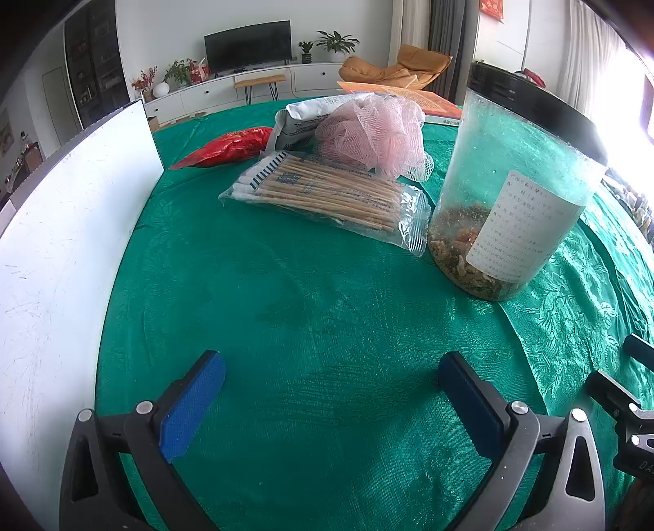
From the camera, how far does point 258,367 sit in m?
0.108

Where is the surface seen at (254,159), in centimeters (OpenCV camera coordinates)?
(-7.6, -12.0, 22.1)

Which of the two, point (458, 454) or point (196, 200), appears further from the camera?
point (196, 200)

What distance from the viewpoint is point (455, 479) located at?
7.5 cm

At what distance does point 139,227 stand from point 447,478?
268 millimetres

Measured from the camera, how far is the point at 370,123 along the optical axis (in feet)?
0.486

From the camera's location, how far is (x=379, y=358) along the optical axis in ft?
0.367

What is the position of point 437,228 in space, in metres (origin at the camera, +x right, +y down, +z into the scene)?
(0.064, -0.031, 0.139)

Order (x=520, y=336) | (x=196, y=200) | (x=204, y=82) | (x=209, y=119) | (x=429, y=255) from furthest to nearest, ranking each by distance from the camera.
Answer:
(x=204, y=82) → (x=209, y=119) → (x=196, y=200) → (x=429, y=255) → (x=520, y=336)

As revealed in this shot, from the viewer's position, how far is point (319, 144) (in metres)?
0.187

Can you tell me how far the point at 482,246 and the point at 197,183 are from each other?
0.233 m

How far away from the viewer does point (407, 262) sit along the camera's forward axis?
14.5 centimetres

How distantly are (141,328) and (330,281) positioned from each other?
11.6 centimetres

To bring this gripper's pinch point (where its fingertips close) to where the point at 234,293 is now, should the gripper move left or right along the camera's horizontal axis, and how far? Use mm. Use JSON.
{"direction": "left", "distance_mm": 52}

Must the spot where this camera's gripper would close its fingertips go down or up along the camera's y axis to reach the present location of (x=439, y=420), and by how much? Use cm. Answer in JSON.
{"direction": "down", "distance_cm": 2.8}

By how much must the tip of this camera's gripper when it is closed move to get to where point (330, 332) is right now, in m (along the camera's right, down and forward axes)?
(0.000, -0.010, -0.012)

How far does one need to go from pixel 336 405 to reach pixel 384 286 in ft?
0.221

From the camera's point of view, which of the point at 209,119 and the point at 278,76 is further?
the point at 278,76

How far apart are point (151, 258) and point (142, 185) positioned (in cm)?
10.1

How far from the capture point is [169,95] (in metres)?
1.639

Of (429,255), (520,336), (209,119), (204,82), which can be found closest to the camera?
(520,336)

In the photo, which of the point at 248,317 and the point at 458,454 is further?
the point at 248,317

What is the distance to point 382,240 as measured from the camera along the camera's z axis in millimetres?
154

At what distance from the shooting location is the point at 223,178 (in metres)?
0.203

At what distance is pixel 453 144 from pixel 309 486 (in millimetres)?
359

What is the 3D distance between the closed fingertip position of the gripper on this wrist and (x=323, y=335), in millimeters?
16

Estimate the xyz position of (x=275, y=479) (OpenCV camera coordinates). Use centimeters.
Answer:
(-2.3, 8.1, 7.8)
